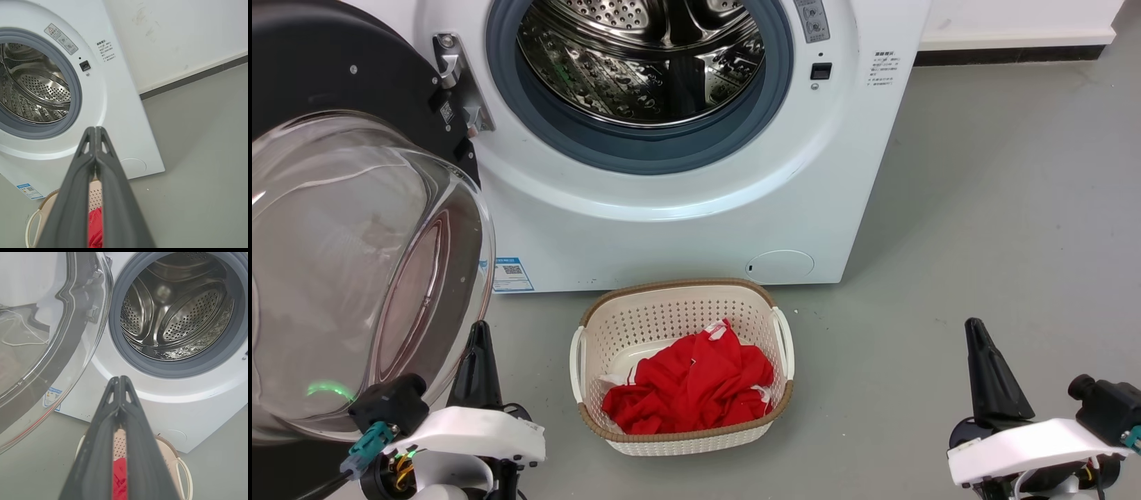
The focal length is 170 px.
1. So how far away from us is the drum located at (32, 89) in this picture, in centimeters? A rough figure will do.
That's 85 cm.
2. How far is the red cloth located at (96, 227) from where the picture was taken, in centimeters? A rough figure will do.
Somewhere near 50 cm.
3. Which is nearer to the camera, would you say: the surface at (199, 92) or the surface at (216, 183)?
Closer: the surface at (216, 183)
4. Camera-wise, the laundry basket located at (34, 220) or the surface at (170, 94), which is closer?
The laundry basket located at (34, 220), it seems.
